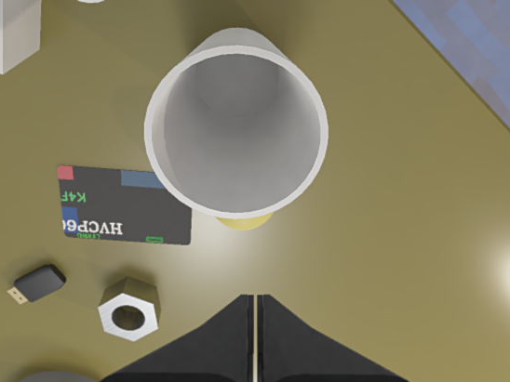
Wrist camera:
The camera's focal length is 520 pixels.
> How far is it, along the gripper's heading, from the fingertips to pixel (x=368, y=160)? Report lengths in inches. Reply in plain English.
It's 7.3 in.
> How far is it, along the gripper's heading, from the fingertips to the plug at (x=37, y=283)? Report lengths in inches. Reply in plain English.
It's 6.7 in.
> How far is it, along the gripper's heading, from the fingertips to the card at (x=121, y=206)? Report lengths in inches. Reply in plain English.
It's 7.1 in.
